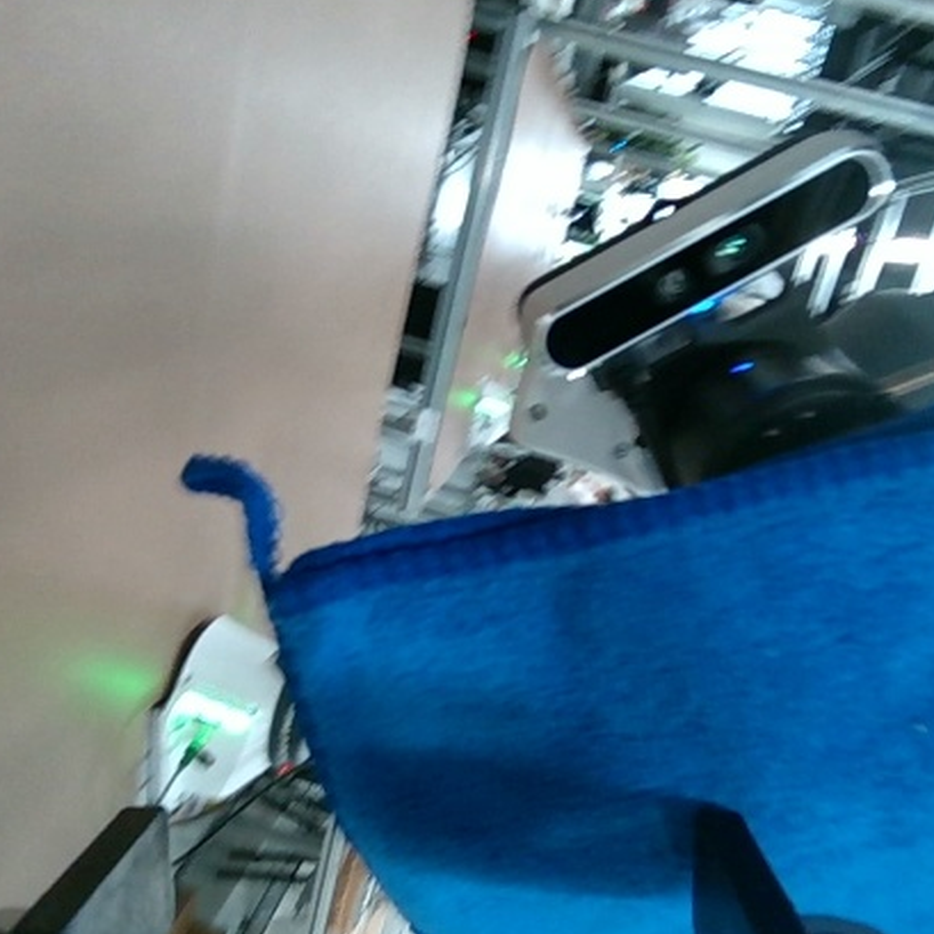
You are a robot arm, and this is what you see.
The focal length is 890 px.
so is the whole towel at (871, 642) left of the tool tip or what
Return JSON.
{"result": false}

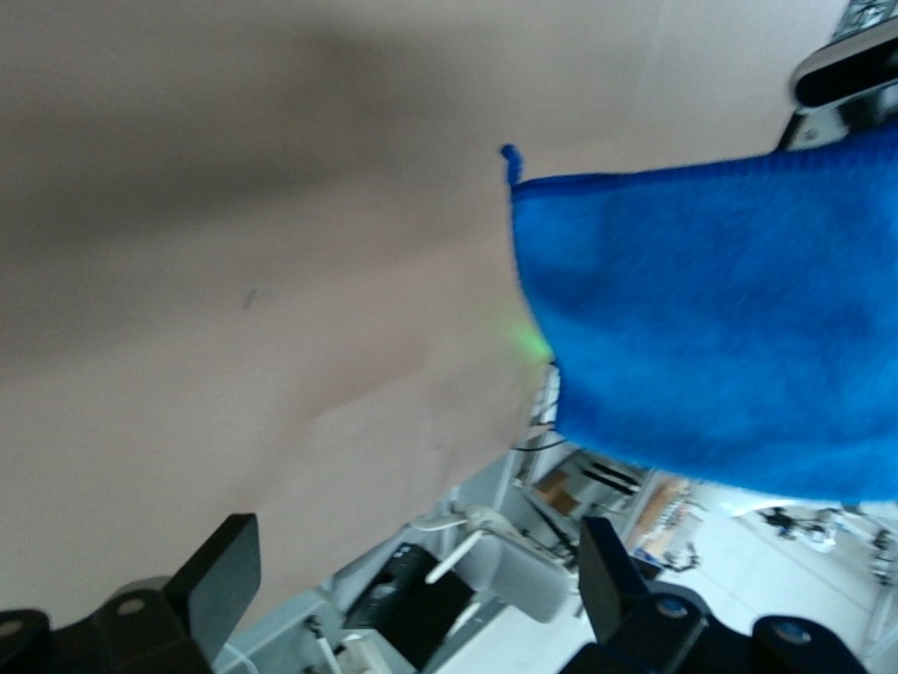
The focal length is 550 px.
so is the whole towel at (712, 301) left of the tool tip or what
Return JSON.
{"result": false}

